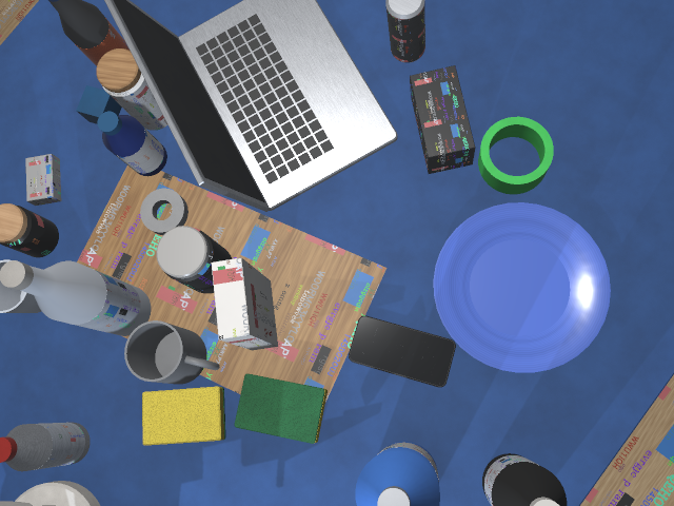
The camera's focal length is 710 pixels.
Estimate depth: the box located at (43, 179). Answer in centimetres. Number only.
109.8
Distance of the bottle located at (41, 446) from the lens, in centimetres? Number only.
90.4
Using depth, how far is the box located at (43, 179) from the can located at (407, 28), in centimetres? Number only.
59.7
